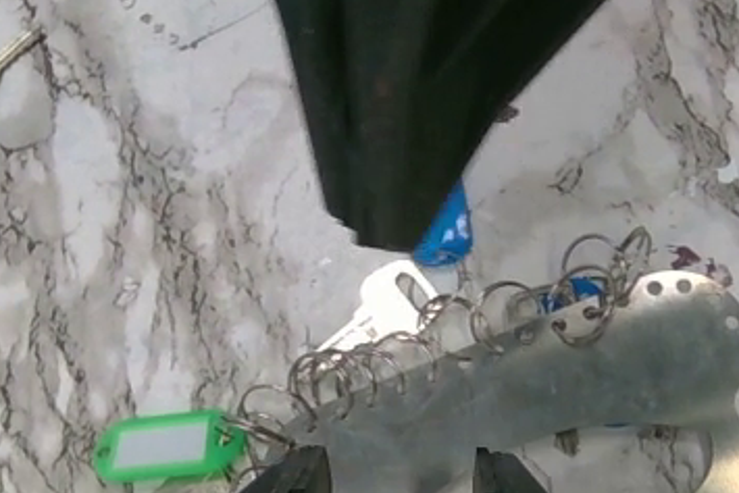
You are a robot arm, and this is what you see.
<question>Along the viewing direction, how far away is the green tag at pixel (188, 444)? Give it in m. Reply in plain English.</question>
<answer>The estimated depth of the green tag at pixel (188, 444) from the camera is 0.255 m.</answer>
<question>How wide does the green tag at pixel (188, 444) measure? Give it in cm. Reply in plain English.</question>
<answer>The true width of the green tag at pixel (188, 444) is 2.1 cm.</answer>
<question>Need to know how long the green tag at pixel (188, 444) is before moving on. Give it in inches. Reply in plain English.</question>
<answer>The length of the green tag at pixel (188, 444) is about 1.9 in.</answer>
